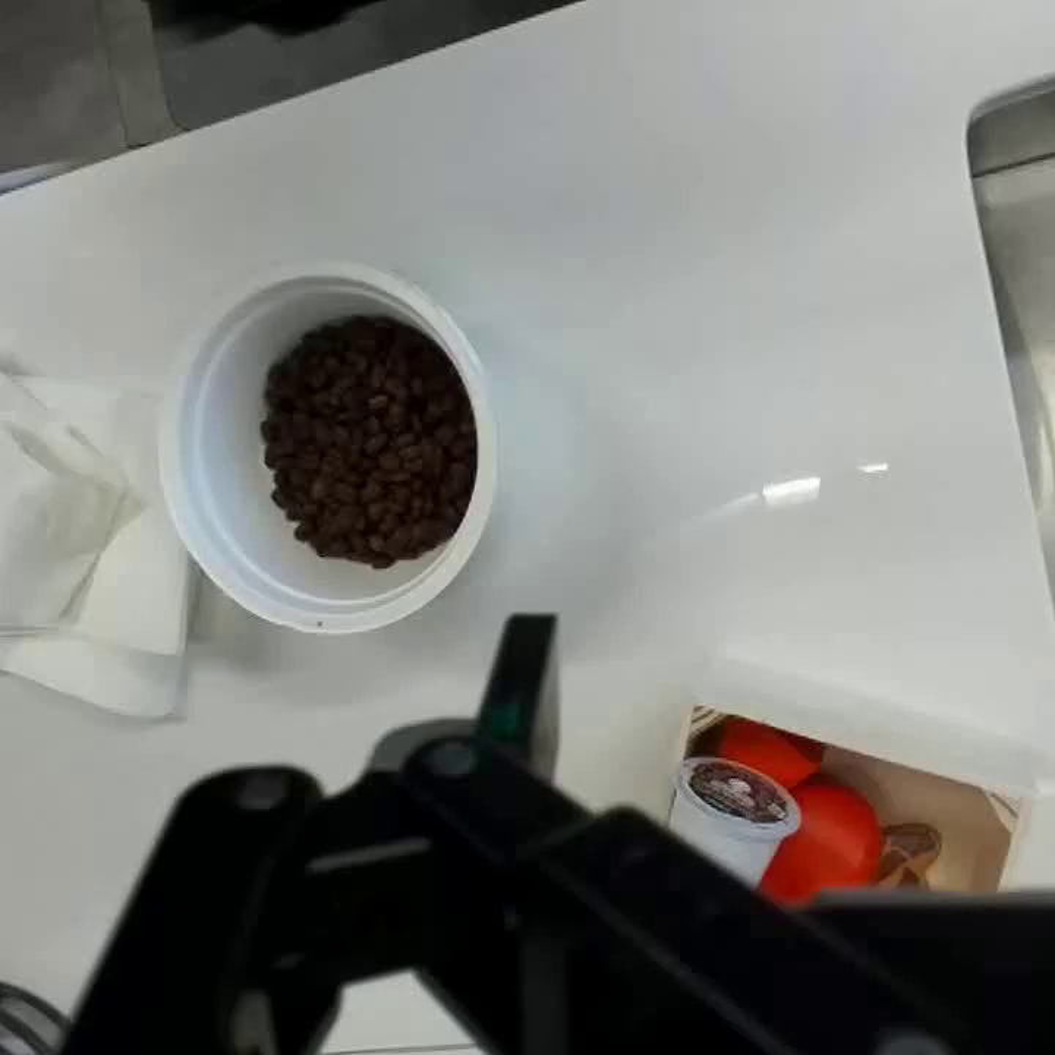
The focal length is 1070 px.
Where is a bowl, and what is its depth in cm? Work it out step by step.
Position in the image: (317, 595)
Edges: (328, 263), (328, 633)
Apparent span = 633 - 263 = 370 px
Physical span ≈ 15.1 cm
Depth = focal length · physical span / apparent span = 1070 · 15.1 / 370 = 43.7 cm
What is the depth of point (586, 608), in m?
0.482
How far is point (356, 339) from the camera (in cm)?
47.5
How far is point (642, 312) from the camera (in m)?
0.462
